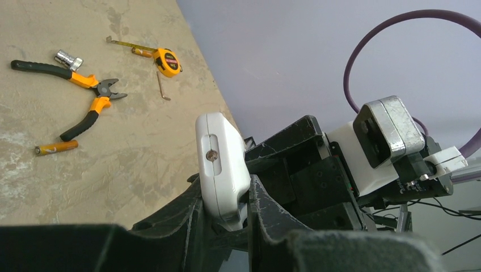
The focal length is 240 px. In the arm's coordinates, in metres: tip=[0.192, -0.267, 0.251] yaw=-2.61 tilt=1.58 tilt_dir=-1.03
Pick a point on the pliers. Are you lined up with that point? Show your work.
Pliers: at (87, 82)
Where the gripper would land if lowered straight down: (36, 248)
Error right in the image ≈ -0.053 m (measured in the arm's xy plane; from this camera angle, the point appears right of the landing spot)
Error up in the image ≈ 0.203 m
Image right, in the arm's axes = (cos(yaw), sin(yaw)) = (cos(-2.61), sin(-2.61)) = (-0.862, -0.507)
Image up, in the arm's axes = (-sin(yaw), cos(yaw)) = (0.507, -0.862)
Move = error right × image right + error up × image up = -0.053 × (-0.862, -0.507) + 0.203 × (0.507, -0.862) = (0.149, -0.148) m
Target = tip + move = (0.192, -0.267) + (0.149, -0.148) = (0.341, -0.415) m
Length of the move = √(0.149² + (-0.148)²) = 0.210 m
Lined up (within 0.02 m)? 0.210 ≥ 0.02, so no
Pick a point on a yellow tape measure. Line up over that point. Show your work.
Yellow tape measure: at (165, 59)
Where the gripper would land if lowered straight down: (36, 248)
Error right in the image ≈ 0.033 m
Error up in the image ≈ 0.384 m
Image right, in the arm's axes = (cos(yaw), sin(yaw)) = (cos(-2.61), sin(-2.61)) = (-0.862, -0.507)
Image up, in the arm's axes = (-sin(yaw), cos(yaw)) = (0.507, -0.862)
Move = error right × image right + error up × image up = 0.033 × (-0.862, -0.507) + 0.384 × (0.507, -0.862) = (0.166, -0.348) m
Target = tip + move = (0.192, -0.267) + (0.166, -0.348) = (0.358, -0.615) m
Length of the move = √(0.166² + (-0.348)²) = 0.386 m
Lined up before moving (within 0.02 m)? 0.386 ≥ 0.02, so no
